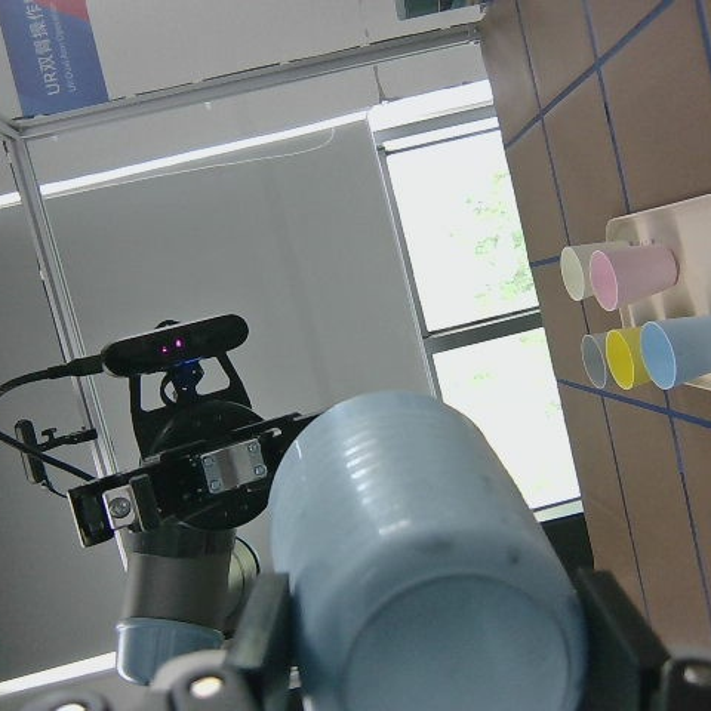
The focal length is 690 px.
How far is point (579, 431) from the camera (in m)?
1.356
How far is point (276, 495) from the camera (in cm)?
17.6
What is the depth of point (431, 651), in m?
0.122
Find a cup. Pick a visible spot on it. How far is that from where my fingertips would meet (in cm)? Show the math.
Where the fingertips would meet: pixel (434, 608), depth ~ 16.0 cm
Cup: pixel (683, 348), depth ~ 71.3 cm
Forward = object depth - fingertip depth = 71.3 - 16.0 = 55.3 cm
Right of the fingertips ~ 29.7 cm
Down from the fingertips ~ -6.2 cm
Distance = sqrt(forward**2 + right**2 + down**2) = sqrt(55.3**2 + 29.7**2 + (-6.2)**2) = 63.1 cm
